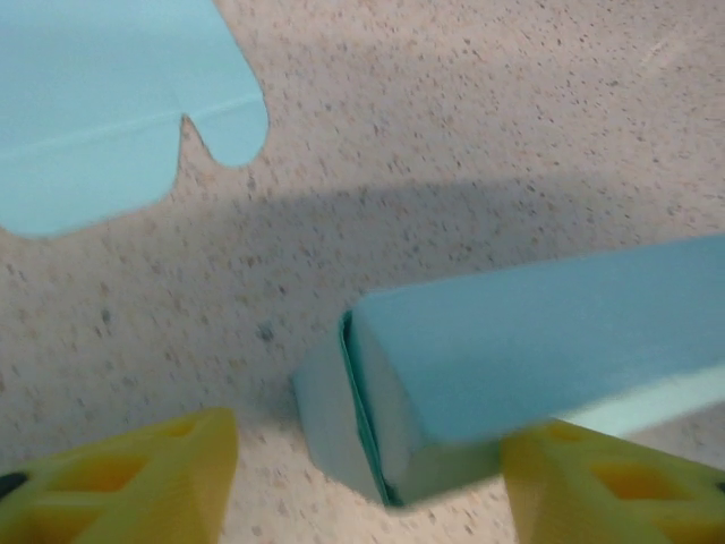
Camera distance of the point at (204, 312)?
about 7.3 in
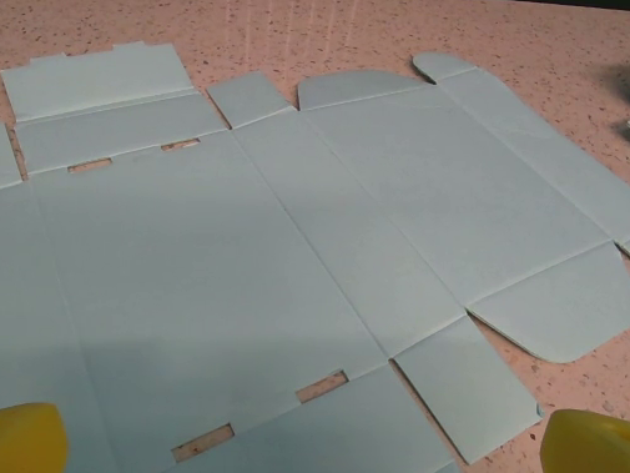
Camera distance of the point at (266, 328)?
about 7.3 in
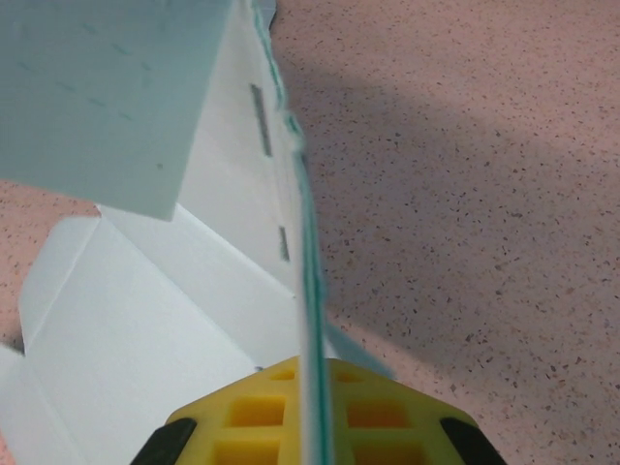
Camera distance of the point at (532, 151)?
about 11.3 in
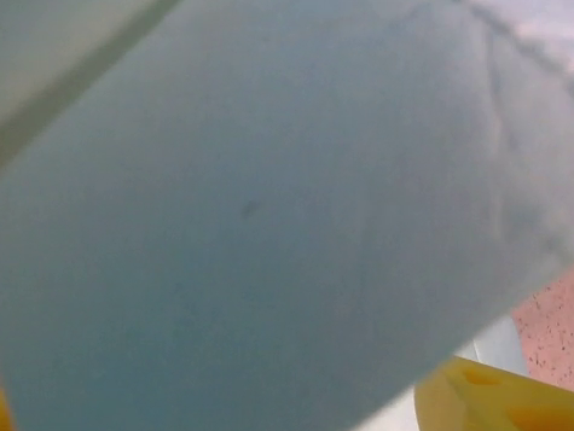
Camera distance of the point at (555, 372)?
about 11.7 in
